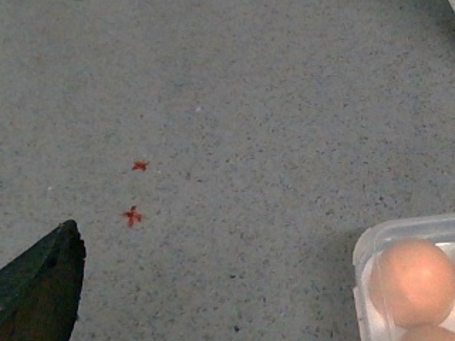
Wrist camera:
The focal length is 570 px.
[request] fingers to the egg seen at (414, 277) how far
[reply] Roughly 7.0 in
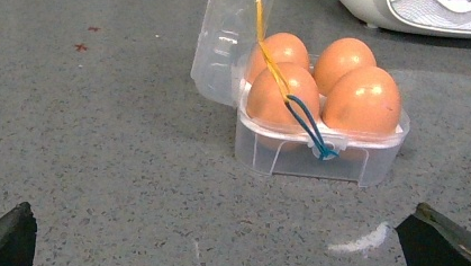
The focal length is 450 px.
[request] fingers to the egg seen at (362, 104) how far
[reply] Roughly 6.9 in
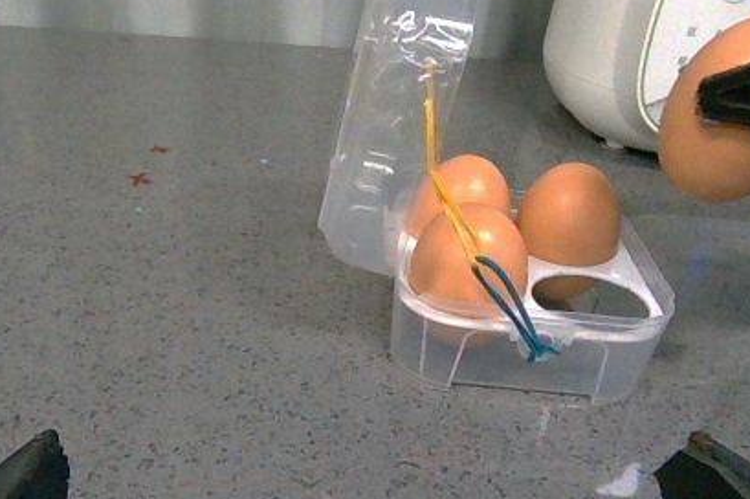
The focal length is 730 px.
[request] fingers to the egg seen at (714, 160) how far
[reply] Roughly 7.9 in
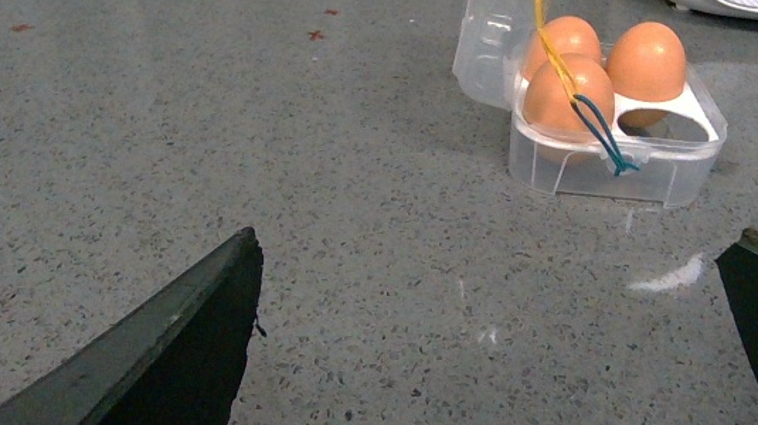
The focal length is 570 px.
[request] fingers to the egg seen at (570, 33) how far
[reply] Roughly 8.2 in
